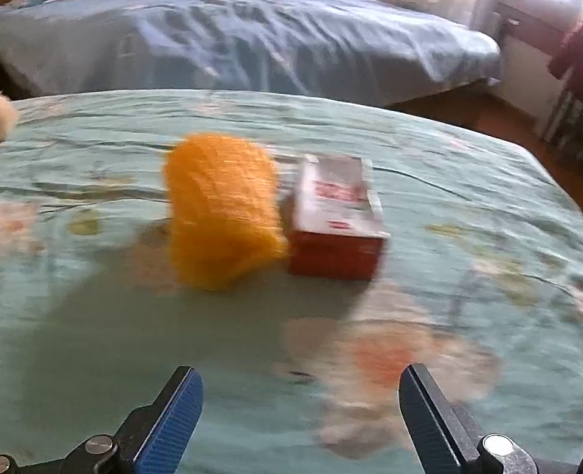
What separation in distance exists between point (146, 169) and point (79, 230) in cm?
7.5

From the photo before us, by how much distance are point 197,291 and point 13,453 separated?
0.12 meters

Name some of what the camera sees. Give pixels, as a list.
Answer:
- orange foam mesh sleeve [221, 213]

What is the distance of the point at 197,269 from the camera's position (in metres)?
0.17

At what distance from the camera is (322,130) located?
0.34m

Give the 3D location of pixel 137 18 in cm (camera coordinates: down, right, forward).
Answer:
(-33.0, -22.7, 45.9)

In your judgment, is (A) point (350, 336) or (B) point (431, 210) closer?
(A) point (350, 336)

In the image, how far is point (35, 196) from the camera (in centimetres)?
22.7

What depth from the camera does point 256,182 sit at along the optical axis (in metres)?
0.19

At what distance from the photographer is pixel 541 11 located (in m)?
1.74

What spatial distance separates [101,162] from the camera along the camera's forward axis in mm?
265

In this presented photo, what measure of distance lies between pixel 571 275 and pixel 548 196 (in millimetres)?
121

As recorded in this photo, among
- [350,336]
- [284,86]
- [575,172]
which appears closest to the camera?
[350,336]

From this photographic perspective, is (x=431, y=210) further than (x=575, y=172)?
No

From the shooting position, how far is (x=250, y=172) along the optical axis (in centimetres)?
18.8

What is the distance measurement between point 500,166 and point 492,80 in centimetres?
159.1

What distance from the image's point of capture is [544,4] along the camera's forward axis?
1703mm

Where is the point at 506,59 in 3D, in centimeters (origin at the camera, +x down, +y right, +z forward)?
(-126.8, 145.6, 208.9)
